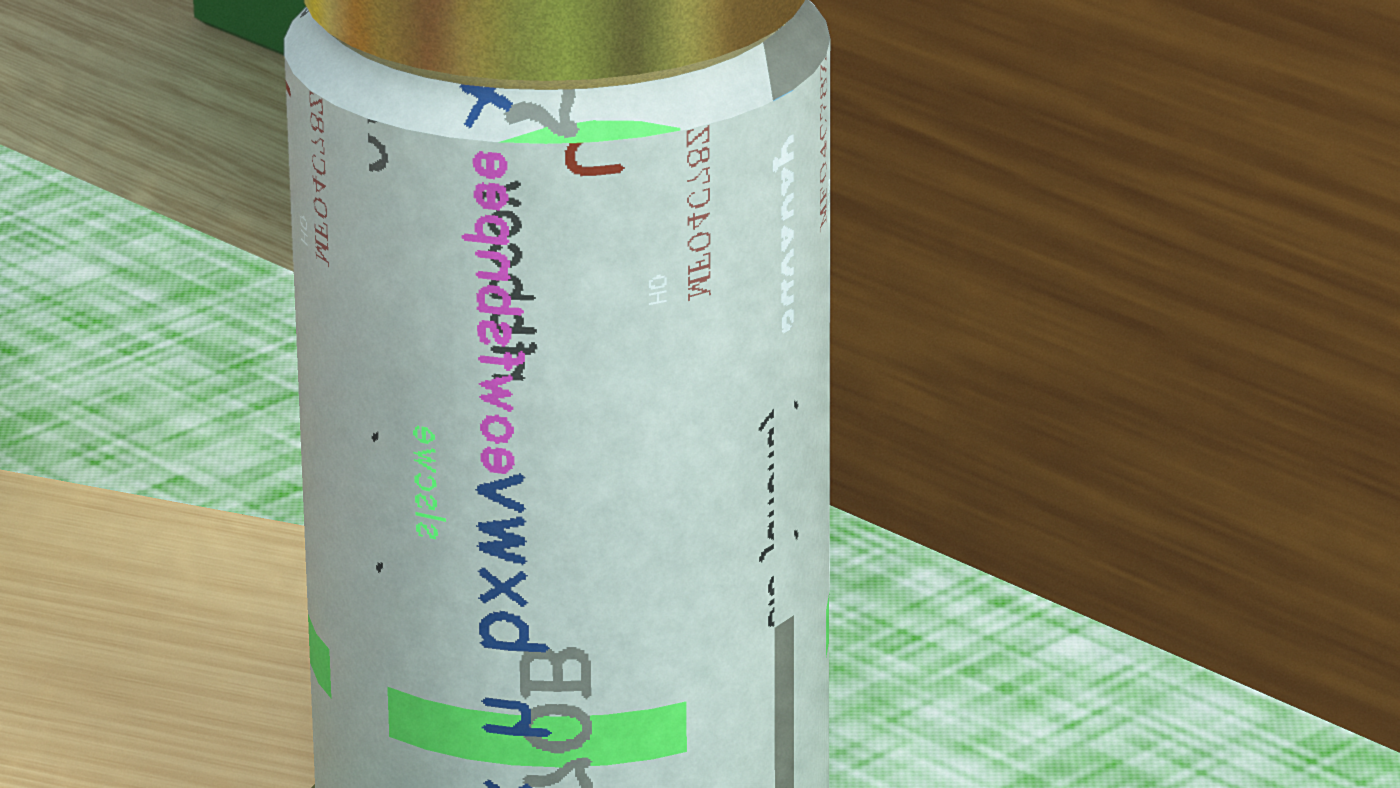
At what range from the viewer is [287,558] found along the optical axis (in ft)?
2.768

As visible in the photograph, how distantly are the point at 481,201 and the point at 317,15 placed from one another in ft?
0.110

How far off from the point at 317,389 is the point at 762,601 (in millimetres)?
62

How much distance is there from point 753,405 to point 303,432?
0.061m

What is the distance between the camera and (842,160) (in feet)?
4.102

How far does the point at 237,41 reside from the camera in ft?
9.480

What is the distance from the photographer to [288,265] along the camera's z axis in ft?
8.648

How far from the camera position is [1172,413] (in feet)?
3.936

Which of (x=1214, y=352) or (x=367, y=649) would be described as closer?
(x=367, y=649)

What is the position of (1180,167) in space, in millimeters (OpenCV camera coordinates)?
(99, -47, 1176)

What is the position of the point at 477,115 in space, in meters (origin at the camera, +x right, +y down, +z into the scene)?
(-0.027, -0.033, 0.688)

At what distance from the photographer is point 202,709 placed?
802mm

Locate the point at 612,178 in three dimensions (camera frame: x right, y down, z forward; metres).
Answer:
(-0.011, -0.026, 0.688)

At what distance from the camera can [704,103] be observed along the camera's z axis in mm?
692

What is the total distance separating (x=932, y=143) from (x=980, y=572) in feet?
1.296

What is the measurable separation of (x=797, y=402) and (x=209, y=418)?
0.632ft

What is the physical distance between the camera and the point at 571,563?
0.710 metres

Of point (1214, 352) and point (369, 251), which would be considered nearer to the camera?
point (369, 251)

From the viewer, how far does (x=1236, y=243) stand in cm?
117.1
